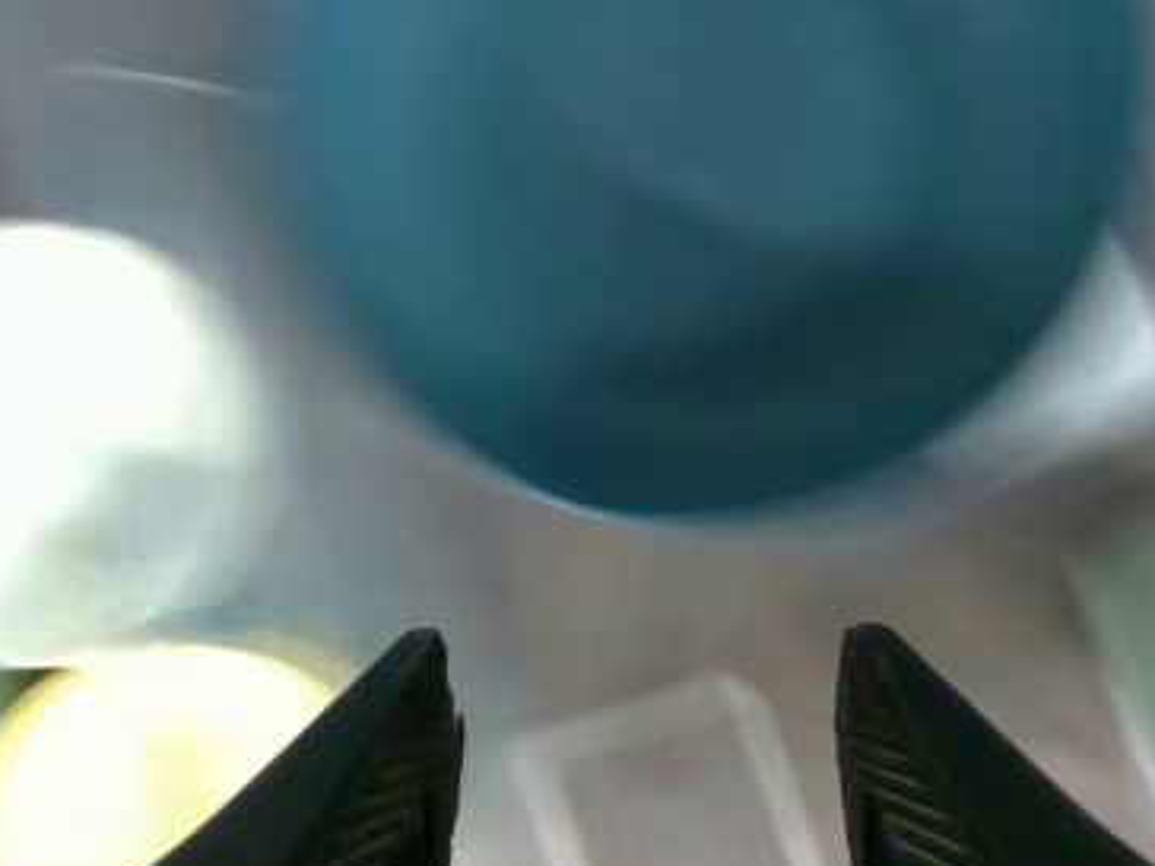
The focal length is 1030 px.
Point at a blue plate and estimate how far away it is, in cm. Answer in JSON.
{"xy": [712, 125], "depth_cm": 27.4}
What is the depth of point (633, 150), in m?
0.275
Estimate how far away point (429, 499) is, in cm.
30.9
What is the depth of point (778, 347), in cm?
25.7
